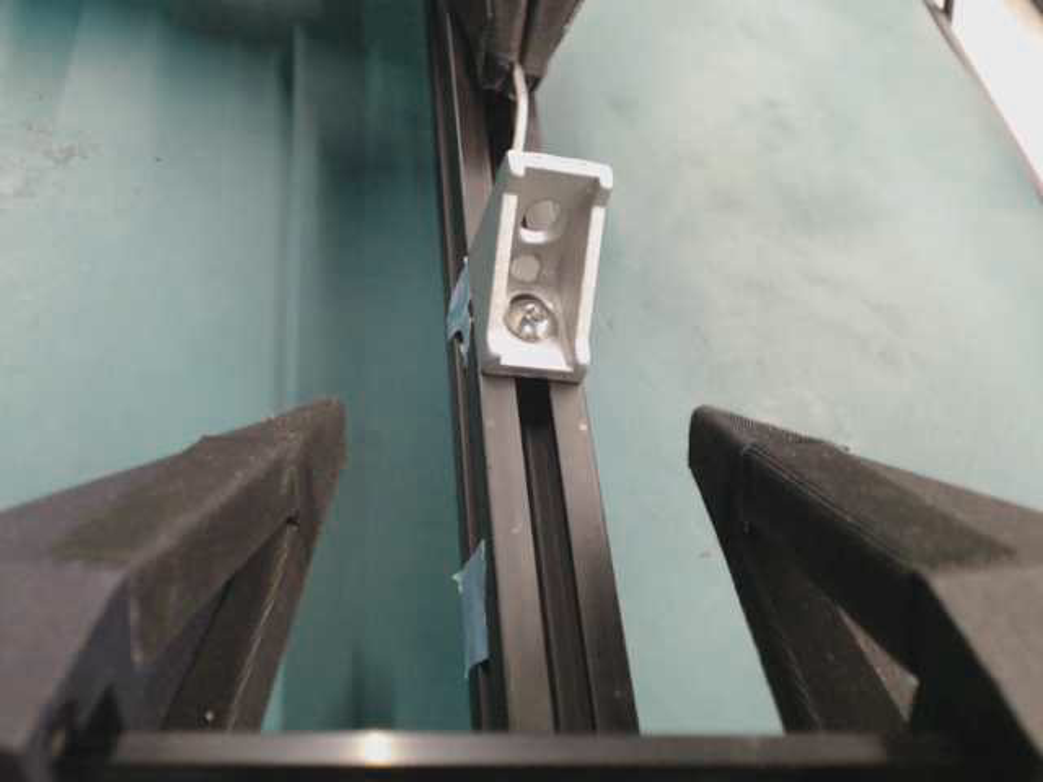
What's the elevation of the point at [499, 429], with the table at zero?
36 millimeters
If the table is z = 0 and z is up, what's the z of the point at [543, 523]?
31 millimeters
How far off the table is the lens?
170 millimeters
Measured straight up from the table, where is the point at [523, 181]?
59 millimeters
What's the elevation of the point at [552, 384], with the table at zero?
35 millimeters
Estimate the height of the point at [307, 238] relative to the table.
0 millimeters
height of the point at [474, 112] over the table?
34 millimeters
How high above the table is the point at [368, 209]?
0 millimeters
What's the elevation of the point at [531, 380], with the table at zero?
35 millimeters
